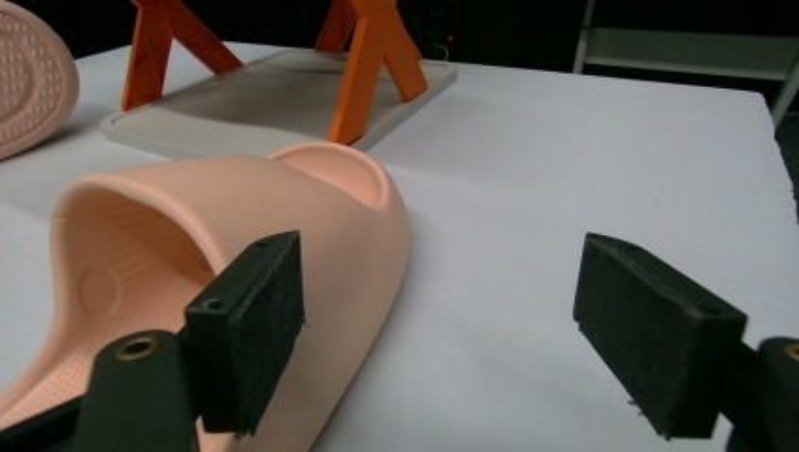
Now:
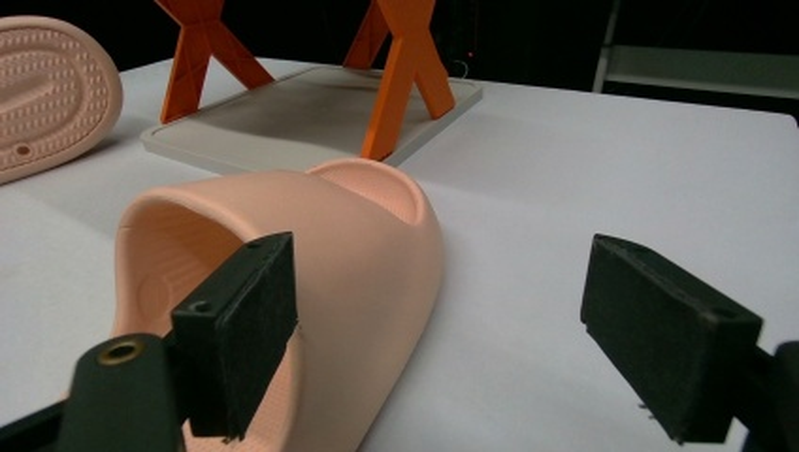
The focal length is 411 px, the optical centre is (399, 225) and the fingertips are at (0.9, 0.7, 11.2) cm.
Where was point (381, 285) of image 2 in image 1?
[339, 270]
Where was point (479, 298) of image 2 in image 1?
[448, 281]
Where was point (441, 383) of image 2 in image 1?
[408, 368]
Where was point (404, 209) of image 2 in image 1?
[367, 193]
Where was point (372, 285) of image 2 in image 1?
[329, 271]
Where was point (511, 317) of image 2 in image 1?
[481, 300]
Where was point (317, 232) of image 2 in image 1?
[268, 218]
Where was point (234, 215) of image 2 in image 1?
[173, 201]
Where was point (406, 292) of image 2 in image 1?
[367, 277]
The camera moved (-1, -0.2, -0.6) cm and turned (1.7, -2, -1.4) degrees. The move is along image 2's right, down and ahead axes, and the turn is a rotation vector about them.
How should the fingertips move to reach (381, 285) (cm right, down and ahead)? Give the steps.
Same point in image 1: (339, 270)
Lens distortion: small
Without the rotation = (339, 270) rotated by (-1.7, 2, 1.4) degrees = (352, 281)
Parallax in x = 352 − 381 = -29 px
Pixels from centre = 352 − 399 = -47 px
Depth = (focal length × move right − pixels from centre × move ahead) ÷ parallax = (411 × (-1) − (-47) × (-0.6)) ÷ (-29) = (-411 − 28.2) ÷ (-29) = -439.2 ÷ (-29) = 15.1 cm
Right of the camera = (x − centre x) × depth ÷ focal length = (381 − 399) × 15.1 ÷ 411 = -0.7 cm
Down from the camera = (y − centre y) × depth ÷ focal length = (285 − 225) × 15.1 ÷ 411 = 2.2 cm
Offset = (right, down, depth) − fingertips = (-0.7, 2.2, 15.1) − (0.9, 0.7, 11.2) = (-1.6, 1.5, 3.9) cm
Would closing now pinch that exact spot? no
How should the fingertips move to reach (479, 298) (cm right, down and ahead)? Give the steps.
Same point in image 1: (448, 281)
Lens distortion: small
Without the rotation = (448, 281) rotated by (-1.7, 2, 1.4) degrees = (461, 295)
Parallax in x = 461 − 479 = -18 px
Pixels from centre = 461 − 399 = 62 px
Depth = (focal length × move right − pixels from centre × move ahead) ÷ parallax = (411 × (-1) − 62 × (-0.6)) ÷ (-18) = (-411 − (-37.2)) ÷ (-18) = -373.8 ÷ (-18) = 20.8 cm
Right of the camera = (x − centre x) × depth ÷ focal length = (479 − 399) × 20.8 ÷ 411 = 4.0 cm
Down from the camera = (y − centre y) × depth ÷ focal length = (298 − 225) × 20.8 ÷ 411 = 3.7 cm
Offset = (right, down, depth) − fingertips = (4.0, 3.7, 20.8) − (0.9, 0.7, 11.2) = (3.1, 3.0, 9.6) cm
Would closing now pinch that exact spot? no
